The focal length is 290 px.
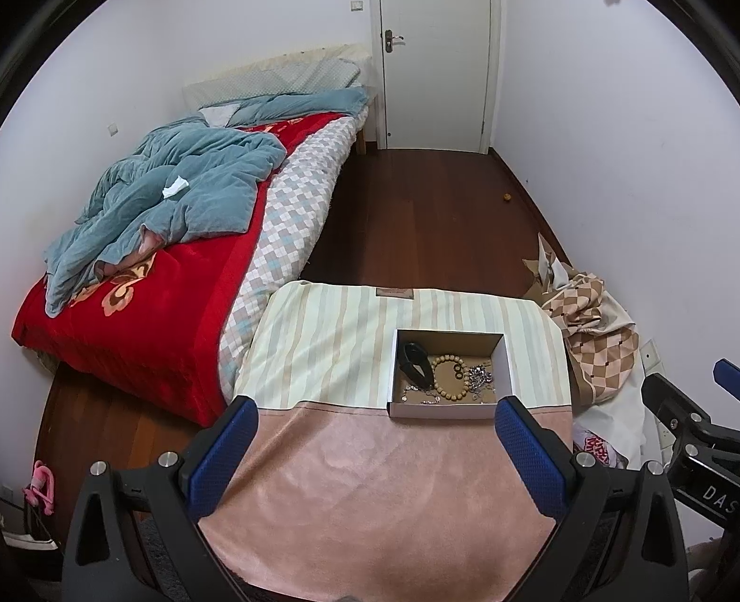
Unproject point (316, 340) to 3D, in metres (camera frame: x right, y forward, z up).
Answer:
(-0.094, 0.502, -0.070)

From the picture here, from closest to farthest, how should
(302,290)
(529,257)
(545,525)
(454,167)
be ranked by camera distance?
1. (545,525)
2. (302,290)
3. (529,257)
4. (454,167)

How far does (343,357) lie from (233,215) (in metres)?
0.470

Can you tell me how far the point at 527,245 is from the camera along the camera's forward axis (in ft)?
4.336

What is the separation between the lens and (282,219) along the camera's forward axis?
2.398ft

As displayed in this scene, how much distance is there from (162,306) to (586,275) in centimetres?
124.9

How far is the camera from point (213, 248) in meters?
0.627

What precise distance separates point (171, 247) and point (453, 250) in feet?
3.785

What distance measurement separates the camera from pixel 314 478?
14.07 inches

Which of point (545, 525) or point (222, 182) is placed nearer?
point (545, 525)

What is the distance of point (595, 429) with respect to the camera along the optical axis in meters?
0.589

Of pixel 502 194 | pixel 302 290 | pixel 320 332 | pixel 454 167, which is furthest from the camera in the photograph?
pixel 454 167

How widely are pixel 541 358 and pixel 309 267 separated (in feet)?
3.436

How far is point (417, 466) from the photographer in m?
0.364

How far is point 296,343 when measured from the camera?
0.504 metres

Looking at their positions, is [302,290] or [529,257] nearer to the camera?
[302,290]

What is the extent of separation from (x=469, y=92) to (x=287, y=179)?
1.782m

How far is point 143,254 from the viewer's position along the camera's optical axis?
0.639 metres

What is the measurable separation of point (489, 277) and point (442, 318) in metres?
0.785

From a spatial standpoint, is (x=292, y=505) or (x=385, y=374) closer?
(x=292, y=505)

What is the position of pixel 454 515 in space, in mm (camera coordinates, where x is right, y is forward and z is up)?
(117, 309, -297)

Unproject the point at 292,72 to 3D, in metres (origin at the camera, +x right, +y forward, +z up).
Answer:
(-0.564, 1.550, 1.651)

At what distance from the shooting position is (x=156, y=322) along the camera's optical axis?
0.484 m
